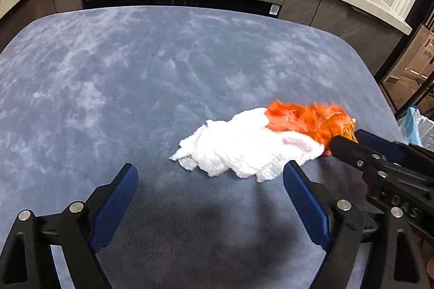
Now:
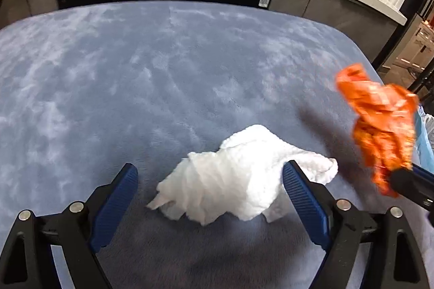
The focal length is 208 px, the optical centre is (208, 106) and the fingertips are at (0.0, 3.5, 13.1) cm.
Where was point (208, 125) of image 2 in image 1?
[219, 104]
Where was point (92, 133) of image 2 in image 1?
[125, 106]
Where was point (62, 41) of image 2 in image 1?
[95, 35]
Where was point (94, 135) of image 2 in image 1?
[127, 108]
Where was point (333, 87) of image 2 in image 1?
[326, 83]
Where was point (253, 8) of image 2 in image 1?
[262, 16]
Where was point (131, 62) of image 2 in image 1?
[158, 55]
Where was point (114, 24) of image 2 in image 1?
[142, 23]
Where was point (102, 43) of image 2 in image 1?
[133, 39]
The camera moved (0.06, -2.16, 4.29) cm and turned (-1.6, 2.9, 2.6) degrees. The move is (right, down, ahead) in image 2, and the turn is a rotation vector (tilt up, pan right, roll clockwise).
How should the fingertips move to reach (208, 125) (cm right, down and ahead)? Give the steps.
Match in image 1: (219, 104)
Lens distortion: small
With the camera's turn undone = (219, 104) rotated by (1.6, -2.9, -2.6) degrees = (208, 98)
Parallax in y = 98 - 125 = -27 px
Pixels from centre = 98 - 106 = -8 px
Depth = (focal length * move down - pixels from centre * move ahead) / parallax = (208 * (-2.16) - (-8) * 4.29) / (-27) = (-449.28 - (-34.32)) / (-27) = -414.96 / (-27) = 15.4 cm
Right of the camera = (x - centre x) * depth / focal length = (208 - 208) * 15.4 / 208 = 0.0 cm
Down from the camera = (y - centre y) * depth / focal length = (125 - 106) * 15.4 / 208 = 1.4 cm
From the fingertips = (right, down, depth) - fingertips = (0.0, 1.4, 15.4) - (0.0, 3.5, 13.1) = (0.0, -2.1, 2.3) cm
Between the fingers? no
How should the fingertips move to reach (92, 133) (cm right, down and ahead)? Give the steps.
Match in image 1: (125, 106)
Lens distortion: too large to triangulate
Estimated depth ≈ 13.9 cm
Right of the camera ≈ -8.8 cm
Down from the camera ≈ 2.0 cm
From the fingertips = (right, down, depth) - fingertips = (-8.8, 2.0, 13.9) - (0.0, 3.5, 13.1) = (-8.8, -1.5, 0.8) cm
Between the fingers? no
